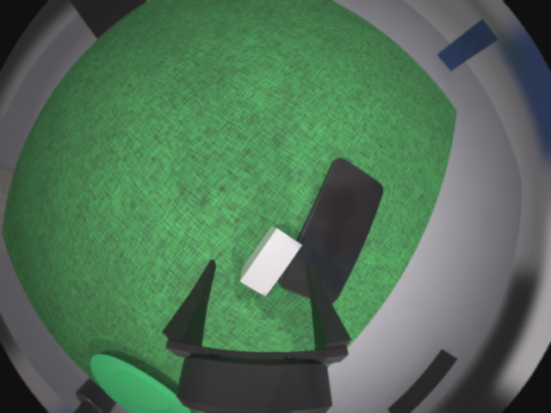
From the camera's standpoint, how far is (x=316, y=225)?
0.172 m

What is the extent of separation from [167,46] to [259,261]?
0.296m

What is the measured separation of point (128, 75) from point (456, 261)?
6.835ft

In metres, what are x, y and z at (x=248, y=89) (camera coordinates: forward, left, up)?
(0.178, 0.029, 0.126)

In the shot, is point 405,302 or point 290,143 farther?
point 405,302

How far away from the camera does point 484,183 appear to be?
3.946 feet

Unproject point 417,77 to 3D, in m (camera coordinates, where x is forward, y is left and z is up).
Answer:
(0.221, -0.260, 0.234)

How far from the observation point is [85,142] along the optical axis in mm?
147

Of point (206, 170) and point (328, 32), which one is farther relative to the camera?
point (328, 32)

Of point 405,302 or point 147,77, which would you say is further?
point 405,302

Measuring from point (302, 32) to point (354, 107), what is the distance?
0.145 m

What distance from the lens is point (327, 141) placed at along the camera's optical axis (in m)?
0.186

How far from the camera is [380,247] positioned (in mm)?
190

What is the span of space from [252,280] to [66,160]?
293 millimetres

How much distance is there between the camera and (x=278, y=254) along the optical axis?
0.456 feet

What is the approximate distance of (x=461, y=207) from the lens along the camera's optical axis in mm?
1092

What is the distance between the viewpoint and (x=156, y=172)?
162 mm

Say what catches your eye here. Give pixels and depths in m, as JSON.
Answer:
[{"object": "phone", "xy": [334, 230], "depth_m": 0.174}, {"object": "block", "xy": [269, 261], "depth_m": 0.138}]
